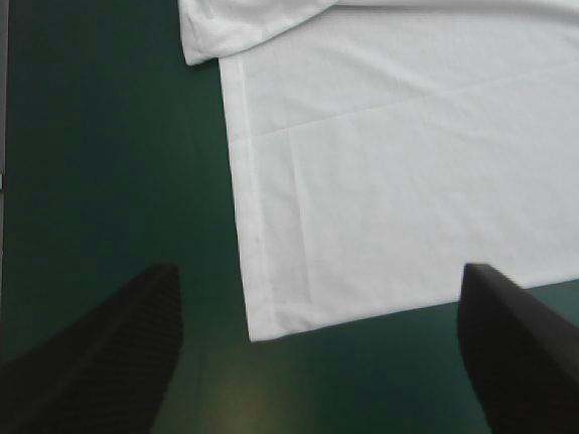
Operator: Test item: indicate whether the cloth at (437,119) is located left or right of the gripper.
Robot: right
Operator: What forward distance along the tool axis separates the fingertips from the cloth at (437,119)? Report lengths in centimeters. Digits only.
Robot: 28.7
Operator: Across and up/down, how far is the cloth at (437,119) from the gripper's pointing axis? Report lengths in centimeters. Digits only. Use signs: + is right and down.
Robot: [9.7, 3.4]
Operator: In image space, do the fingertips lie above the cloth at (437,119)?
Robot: no
